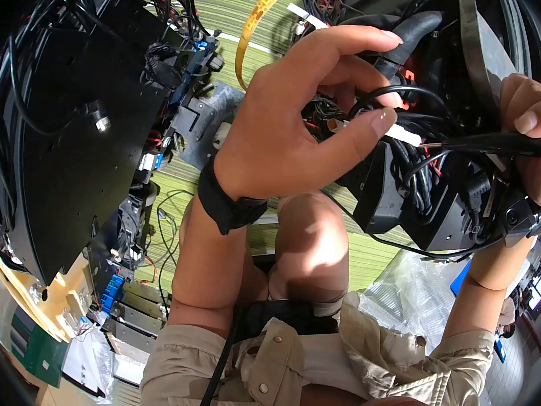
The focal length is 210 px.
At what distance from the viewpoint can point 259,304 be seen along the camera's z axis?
1.144 feet

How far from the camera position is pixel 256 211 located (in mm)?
144

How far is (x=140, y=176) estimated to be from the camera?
1.648 feet

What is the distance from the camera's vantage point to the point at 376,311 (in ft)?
3.01

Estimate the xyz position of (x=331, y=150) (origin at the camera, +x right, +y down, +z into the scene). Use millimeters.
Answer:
(28, -24, 92)

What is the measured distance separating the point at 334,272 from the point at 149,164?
0.42 m

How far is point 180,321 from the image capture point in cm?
19.0

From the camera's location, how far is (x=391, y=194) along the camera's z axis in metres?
0.15

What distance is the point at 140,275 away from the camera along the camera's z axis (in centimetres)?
87.0

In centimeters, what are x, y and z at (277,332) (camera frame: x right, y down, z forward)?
(0.6, 14.3, 19.8)

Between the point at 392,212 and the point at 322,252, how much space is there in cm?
13.8

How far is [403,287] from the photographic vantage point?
2.808 feet

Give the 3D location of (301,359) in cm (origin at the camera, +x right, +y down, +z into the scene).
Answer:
(2.9, 15.9, 16.7)

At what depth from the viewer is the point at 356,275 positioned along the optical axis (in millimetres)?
1027
